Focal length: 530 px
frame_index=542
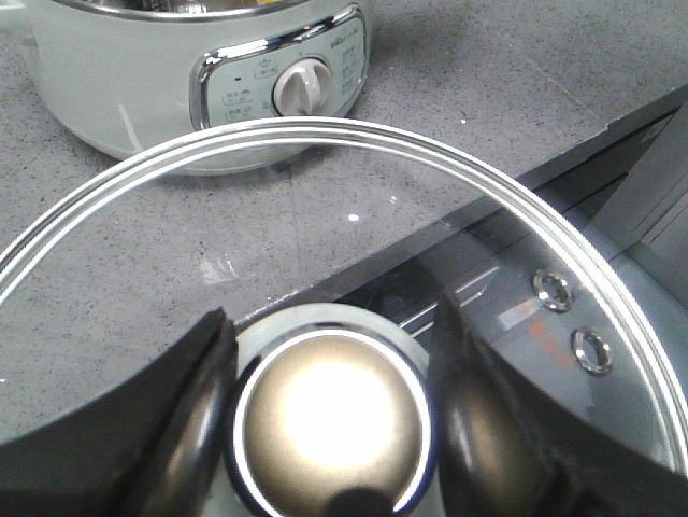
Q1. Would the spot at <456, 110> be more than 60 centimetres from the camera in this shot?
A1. nope

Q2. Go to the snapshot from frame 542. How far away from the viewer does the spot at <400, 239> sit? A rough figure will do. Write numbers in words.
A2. thirty-seven centimetres

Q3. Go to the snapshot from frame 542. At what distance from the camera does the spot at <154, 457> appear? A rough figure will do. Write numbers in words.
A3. seven centimetres

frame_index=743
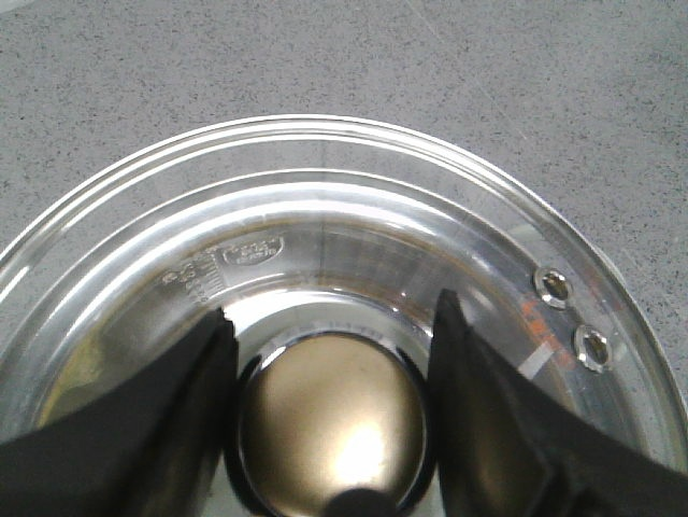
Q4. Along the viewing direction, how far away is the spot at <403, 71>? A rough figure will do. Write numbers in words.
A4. forty-five centimetres

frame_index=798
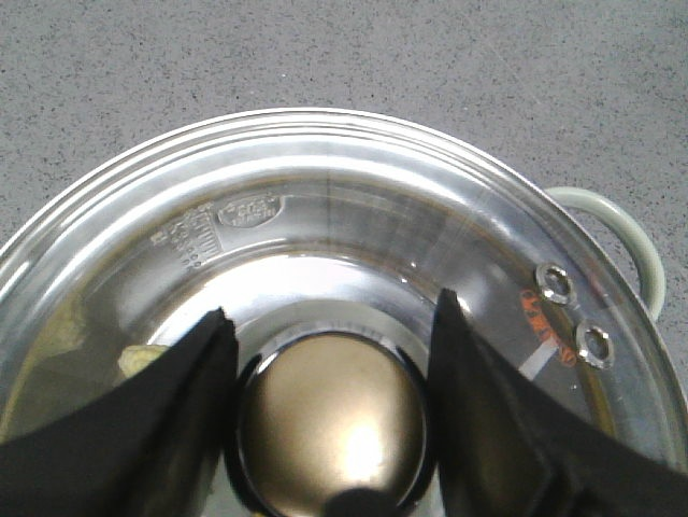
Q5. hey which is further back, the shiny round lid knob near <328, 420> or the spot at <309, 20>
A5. the spot at <309, 20>

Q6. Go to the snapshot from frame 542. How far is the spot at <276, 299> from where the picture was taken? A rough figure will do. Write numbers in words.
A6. thirty-three centimetres

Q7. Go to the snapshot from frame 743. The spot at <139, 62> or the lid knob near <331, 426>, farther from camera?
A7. the spot at <139, 62>

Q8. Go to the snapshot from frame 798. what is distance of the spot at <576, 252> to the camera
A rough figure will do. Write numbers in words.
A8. nineteen centimetres

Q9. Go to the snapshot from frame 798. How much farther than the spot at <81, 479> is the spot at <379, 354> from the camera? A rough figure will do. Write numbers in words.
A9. five centimetres

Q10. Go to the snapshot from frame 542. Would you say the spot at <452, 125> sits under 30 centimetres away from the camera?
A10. nope

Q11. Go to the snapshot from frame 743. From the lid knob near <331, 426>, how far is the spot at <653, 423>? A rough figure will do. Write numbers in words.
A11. eleven centimetres

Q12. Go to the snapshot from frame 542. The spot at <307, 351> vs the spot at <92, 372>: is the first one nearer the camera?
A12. yep

